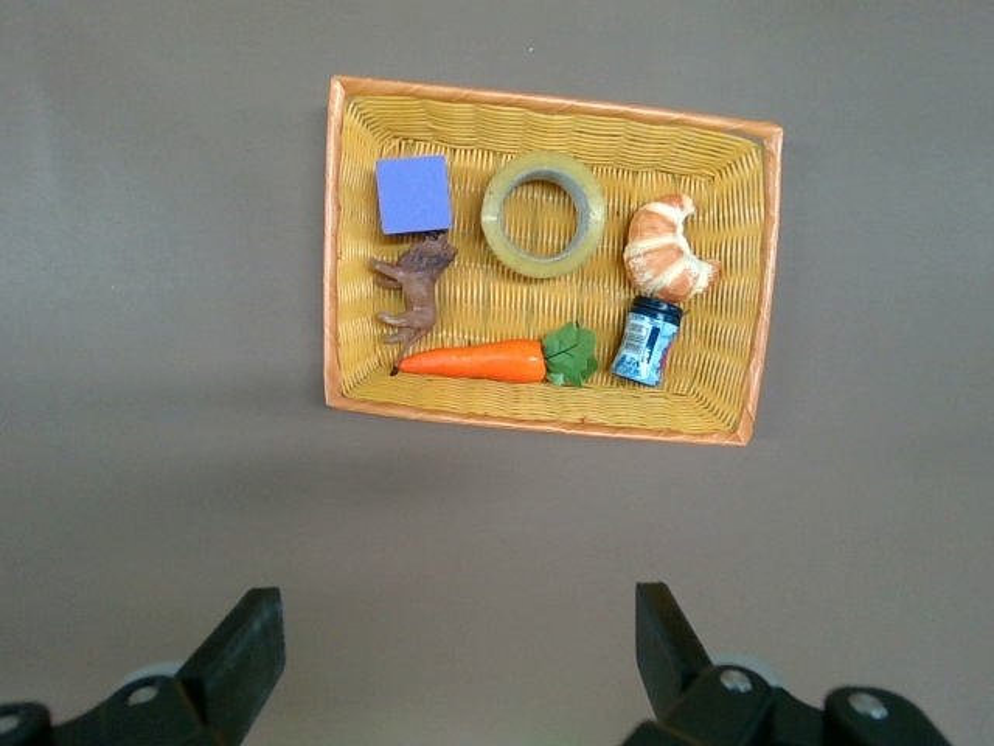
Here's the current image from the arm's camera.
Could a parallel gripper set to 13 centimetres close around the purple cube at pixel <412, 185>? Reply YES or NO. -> YES
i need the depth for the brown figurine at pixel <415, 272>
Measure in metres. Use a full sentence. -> In camera coordinates, the brown figurine at pixel <415, 272> has a depth of 0.553 metres.
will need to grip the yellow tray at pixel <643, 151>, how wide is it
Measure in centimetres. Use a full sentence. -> The span of the yellow tray at pixel <643, 151> from edge to edge is 39.5 centimetres.
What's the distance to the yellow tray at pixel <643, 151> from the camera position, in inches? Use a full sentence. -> Seen from the camera, the yellow tray at pixel <643, 151> lies at a depth of 21.6 inches.
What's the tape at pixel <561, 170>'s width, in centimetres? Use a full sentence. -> Measured across, the tape at pixel <561, 170> comes to 10.9 centimetres.
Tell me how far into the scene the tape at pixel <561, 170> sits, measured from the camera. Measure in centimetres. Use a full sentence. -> The camera is separated from the tape at pixel <561, 170> by 52.6 centimetres.
